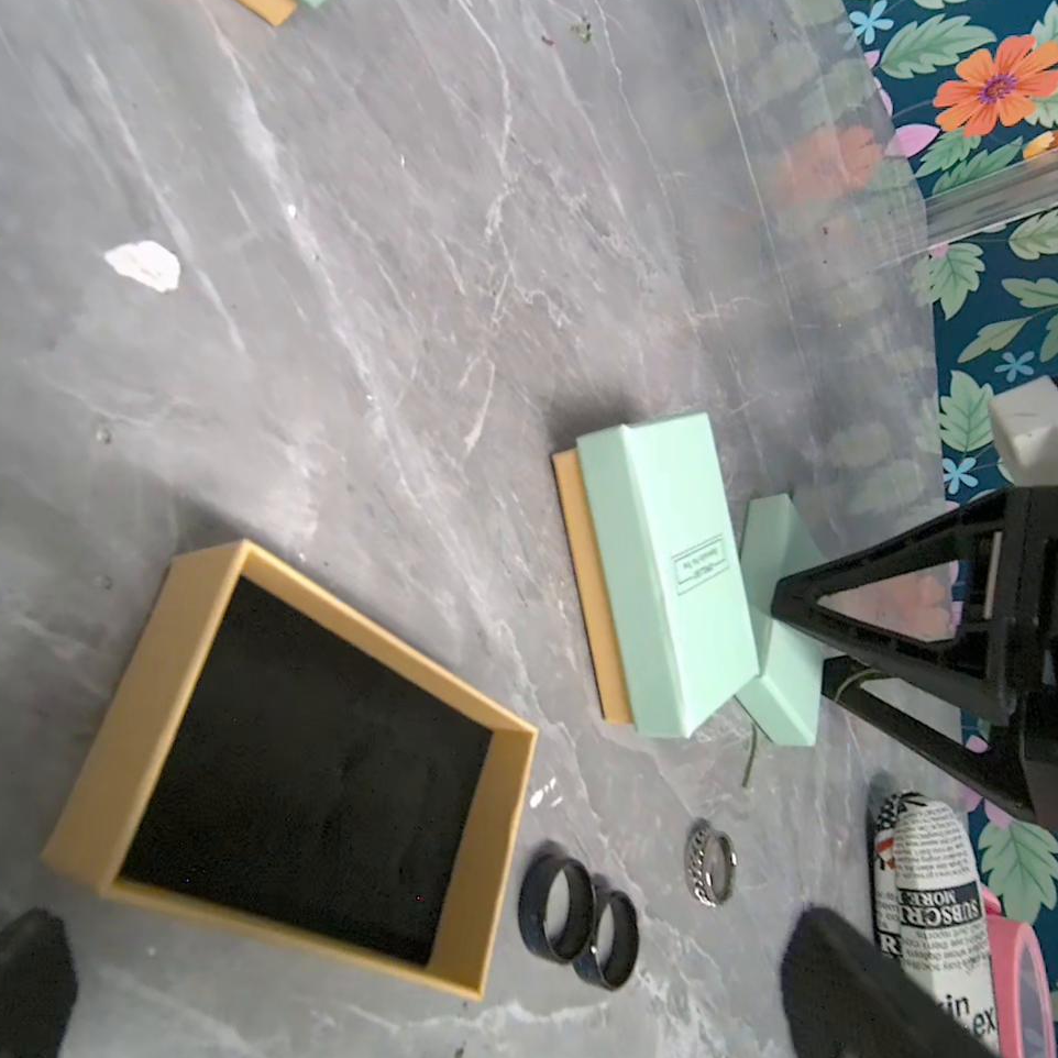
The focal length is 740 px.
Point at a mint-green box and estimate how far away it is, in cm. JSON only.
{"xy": [649, 465], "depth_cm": 19.7}
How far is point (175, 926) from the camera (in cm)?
12.2
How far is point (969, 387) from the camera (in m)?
0.668
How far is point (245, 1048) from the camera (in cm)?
12.8
